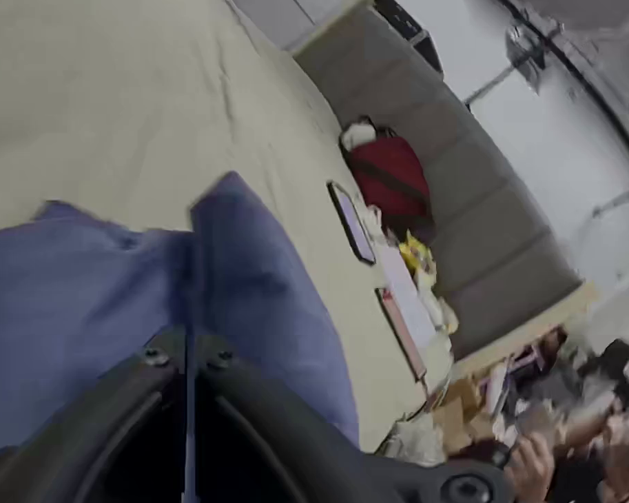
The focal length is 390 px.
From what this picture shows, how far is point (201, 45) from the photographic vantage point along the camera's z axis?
1.734 feet

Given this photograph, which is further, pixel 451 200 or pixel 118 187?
pixel 451 200

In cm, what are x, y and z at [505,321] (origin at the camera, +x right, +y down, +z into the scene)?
(46.4, 18.3, 89.9)

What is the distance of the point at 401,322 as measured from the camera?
2.175ft

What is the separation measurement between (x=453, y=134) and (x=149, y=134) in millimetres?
911

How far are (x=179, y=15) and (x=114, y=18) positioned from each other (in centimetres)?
23.1

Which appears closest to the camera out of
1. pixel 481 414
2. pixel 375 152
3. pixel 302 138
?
pixel 302 138

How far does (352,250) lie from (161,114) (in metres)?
0.398

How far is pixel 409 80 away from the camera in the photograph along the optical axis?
108.4cm

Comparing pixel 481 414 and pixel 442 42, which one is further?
pixel 442 42

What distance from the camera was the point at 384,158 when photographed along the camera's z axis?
3.154 feet

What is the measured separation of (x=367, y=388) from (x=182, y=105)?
37.0cm

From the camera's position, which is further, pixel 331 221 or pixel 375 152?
pixel 375 152

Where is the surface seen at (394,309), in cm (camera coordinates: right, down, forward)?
(13.4, 9.8, 65.5)

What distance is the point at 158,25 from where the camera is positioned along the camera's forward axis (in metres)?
0.424

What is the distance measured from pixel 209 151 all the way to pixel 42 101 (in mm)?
191

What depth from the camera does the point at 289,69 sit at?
107.8 cm

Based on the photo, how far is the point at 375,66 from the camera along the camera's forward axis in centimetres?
114.1

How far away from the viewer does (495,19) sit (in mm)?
5917

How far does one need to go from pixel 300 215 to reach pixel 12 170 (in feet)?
1.251

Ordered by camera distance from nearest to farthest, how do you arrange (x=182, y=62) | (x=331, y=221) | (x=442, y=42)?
(x=182, y=62) → (x=331, y=221) → (x=442, y=42)

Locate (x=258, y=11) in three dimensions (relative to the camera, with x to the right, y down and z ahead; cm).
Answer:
(-36.7, -193.4, 275.2)

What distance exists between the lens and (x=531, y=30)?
18.778ft
